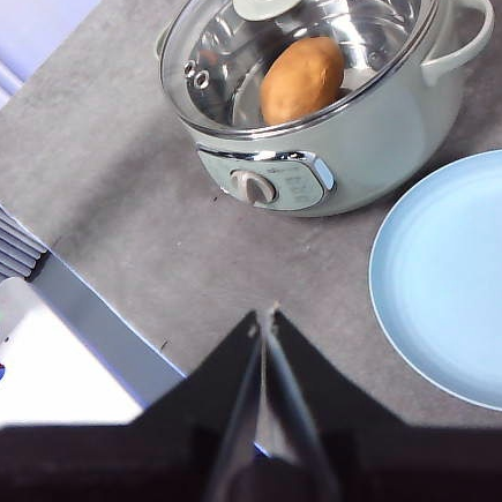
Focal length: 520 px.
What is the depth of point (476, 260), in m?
0.40
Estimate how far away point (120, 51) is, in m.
0.77
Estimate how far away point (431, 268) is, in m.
0.41
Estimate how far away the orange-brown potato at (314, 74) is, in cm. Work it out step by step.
Physical span ≈ 7.9 cm
Opposite edges: (260, 92), (345, 64)
Apparent span = √((345 - 260)² + (92 - 64)²) = 89 px
Distance = focal length · physical span / apparent span = 520 · 7.9 / 89 = 46.2 cm
